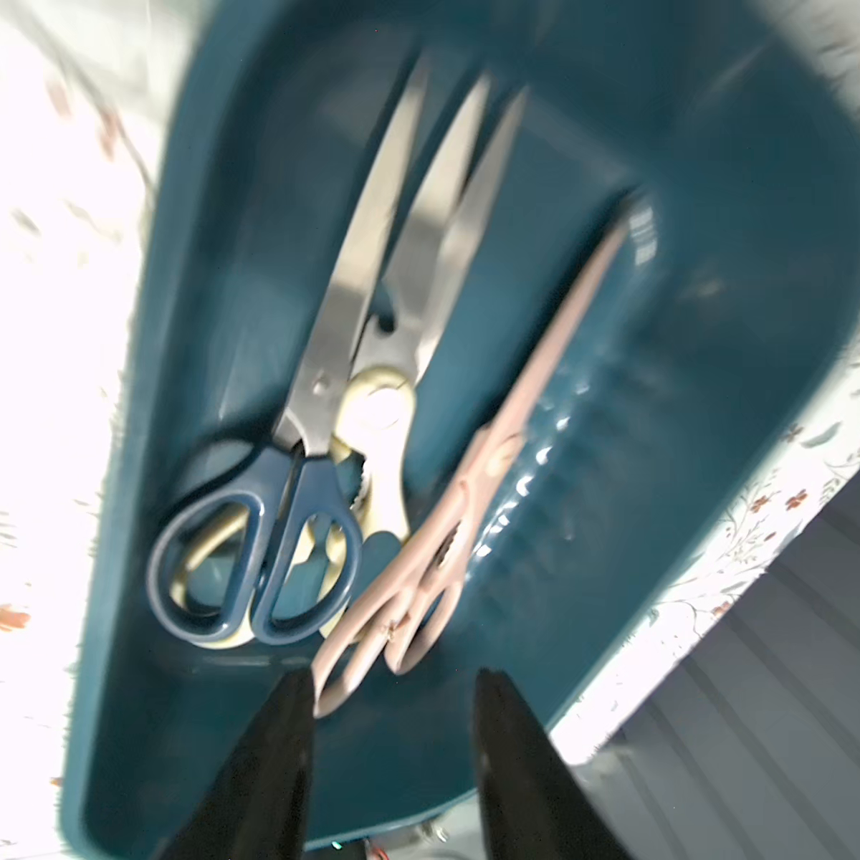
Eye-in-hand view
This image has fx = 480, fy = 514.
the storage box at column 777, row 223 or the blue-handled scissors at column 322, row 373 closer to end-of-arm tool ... the blue-handled scissors
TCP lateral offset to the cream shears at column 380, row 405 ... left: 0.008m
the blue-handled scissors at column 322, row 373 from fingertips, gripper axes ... left: 0.024m / up: 0.036m / forward: 0.069m
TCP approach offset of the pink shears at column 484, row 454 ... 0.088m
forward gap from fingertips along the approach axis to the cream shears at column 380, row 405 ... 0.077m
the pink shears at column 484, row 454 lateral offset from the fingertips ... right: 0.029m
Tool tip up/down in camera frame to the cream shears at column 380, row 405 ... up
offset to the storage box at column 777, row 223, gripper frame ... right: 0.097m / up: 0.075m / forward: 0.072m
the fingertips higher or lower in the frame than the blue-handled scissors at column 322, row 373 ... lower
